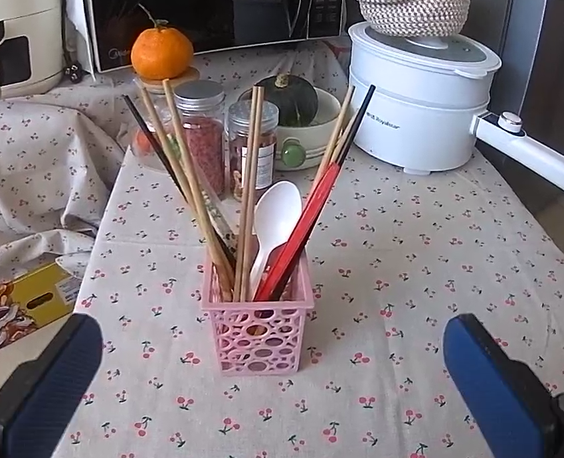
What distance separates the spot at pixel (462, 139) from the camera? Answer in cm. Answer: 54.1 cm from the camera.
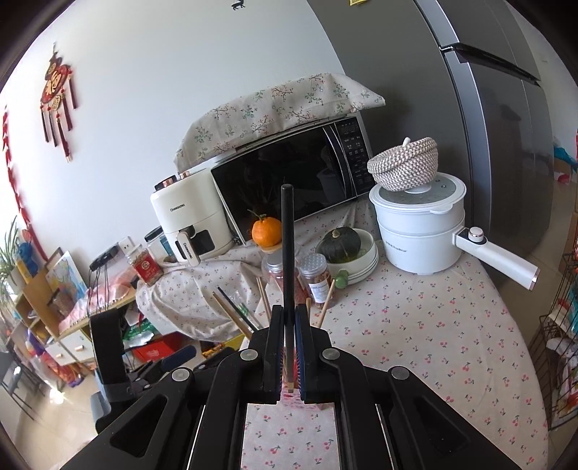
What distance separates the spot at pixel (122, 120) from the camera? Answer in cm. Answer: 64.9 cm from the camera.
